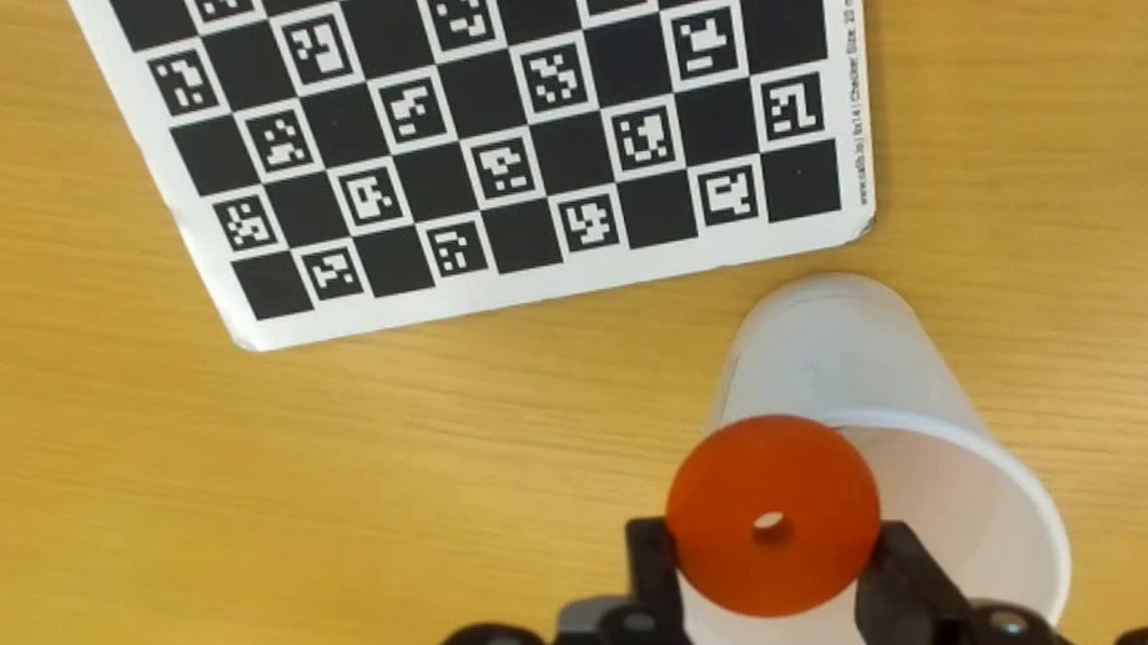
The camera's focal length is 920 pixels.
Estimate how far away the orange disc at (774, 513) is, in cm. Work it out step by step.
Physical span ≈ 3.6 cm
Endpoints: (747, 420), (803, 612)
Apparent span = √((803 − 747)² + (612 − 420)²) = 200 px
Distance = focal length × physical span / apparent span = 920 × 3.6 / 200 = 16.6 cm
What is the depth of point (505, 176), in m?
0.256
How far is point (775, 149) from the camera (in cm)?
24.7
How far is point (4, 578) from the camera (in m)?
0.411
